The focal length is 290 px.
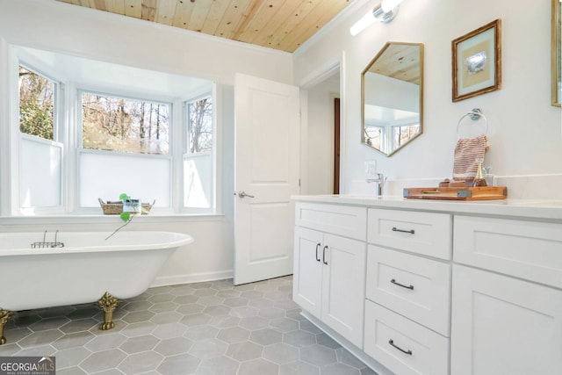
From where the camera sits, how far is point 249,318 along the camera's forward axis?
6.90 ft

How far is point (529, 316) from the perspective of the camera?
86cm

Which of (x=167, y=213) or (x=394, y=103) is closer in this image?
(x=394, y=103)

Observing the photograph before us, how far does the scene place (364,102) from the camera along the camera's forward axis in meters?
2.31

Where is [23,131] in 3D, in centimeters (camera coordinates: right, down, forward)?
(-226, -49, 255)

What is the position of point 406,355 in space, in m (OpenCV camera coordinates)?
(0.53, 0.71, 1.23)

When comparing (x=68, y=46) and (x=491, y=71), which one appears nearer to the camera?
(x=491, y=71)

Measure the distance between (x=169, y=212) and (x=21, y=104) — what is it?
162 cm

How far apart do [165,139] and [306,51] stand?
6.18 feet

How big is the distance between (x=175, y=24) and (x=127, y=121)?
118 cm

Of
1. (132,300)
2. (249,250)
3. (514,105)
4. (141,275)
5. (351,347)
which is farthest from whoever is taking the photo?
(249,250)

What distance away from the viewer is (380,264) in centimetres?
138

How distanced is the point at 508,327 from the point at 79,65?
3497 millimetres

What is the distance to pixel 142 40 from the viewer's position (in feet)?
9.07

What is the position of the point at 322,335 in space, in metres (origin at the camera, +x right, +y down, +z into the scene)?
(0.27, 0.95, 1.86)

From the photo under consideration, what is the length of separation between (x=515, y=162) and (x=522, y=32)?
0.60 meters

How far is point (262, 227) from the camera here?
116 inches

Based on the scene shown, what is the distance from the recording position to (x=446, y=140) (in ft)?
5.60

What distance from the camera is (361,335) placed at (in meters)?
1.46

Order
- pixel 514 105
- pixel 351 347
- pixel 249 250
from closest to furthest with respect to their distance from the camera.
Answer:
1. pixel 514 105
2. pixel 351 347
3. pixel 249 250

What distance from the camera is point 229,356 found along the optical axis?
1623mm

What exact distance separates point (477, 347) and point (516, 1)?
61.0 inches
